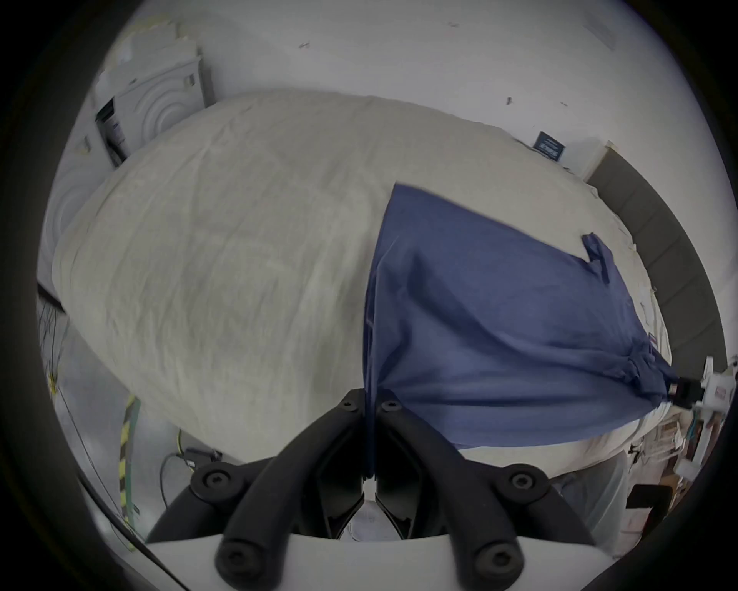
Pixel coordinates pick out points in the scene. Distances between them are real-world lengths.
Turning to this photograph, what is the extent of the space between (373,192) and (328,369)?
230 millimetres

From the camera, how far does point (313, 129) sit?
375mm

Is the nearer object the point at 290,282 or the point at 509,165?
the point at 290,282

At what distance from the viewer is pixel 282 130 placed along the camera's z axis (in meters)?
0.367

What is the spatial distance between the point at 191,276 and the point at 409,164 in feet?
1.192

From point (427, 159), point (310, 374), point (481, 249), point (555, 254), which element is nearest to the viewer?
point (310, 374)

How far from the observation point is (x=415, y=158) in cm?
34.5

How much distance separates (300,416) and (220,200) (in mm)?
295

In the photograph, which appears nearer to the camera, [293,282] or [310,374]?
[310,374]

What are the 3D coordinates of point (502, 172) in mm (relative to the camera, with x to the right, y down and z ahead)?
(310, -287, 393)

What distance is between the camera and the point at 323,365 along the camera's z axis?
0.169 m

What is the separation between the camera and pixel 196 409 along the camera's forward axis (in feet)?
0.434

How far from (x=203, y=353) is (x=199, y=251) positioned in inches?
4.86

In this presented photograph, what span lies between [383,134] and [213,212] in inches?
14.66

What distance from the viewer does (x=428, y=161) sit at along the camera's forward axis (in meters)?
0.347

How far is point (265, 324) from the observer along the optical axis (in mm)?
177

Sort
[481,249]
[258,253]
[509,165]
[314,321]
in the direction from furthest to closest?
[509,165]
[481,249]
[258,253]
[314,321]

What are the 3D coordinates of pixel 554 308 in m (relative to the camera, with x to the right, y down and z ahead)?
(0.240, 0.015, 0.217)

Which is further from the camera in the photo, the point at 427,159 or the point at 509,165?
the point at 509,165

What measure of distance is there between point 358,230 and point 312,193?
9.0cm

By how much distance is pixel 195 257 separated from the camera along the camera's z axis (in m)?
0.198

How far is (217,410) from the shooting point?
0.449 feet

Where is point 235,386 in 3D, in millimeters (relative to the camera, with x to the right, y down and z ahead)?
(-111, 75, 149)
